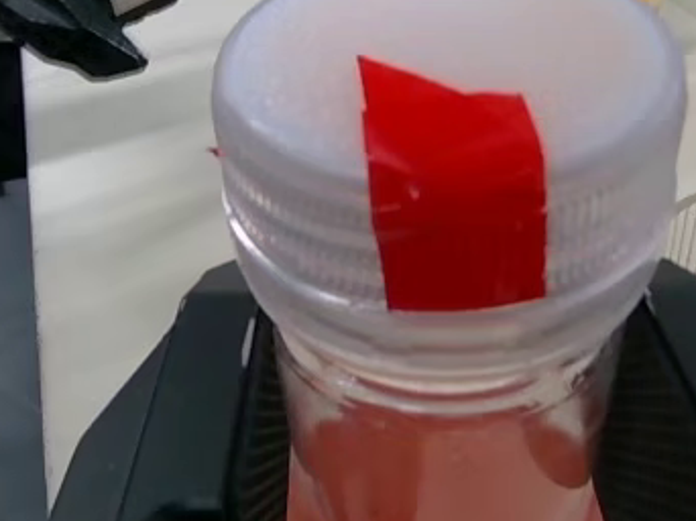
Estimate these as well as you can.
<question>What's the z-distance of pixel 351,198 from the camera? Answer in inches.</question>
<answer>I'd estimate 2 in.</answer>
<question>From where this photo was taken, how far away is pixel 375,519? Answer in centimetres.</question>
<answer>I'd estimate 8 cm.</answer>
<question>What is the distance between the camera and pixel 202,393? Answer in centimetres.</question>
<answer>Looks like 7 cm.</answer>
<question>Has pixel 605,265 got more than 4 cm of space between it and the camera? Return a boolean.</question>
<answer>true</answer>
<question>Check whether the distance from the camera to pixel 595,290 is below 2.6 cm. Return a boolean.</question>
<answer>false</answer>
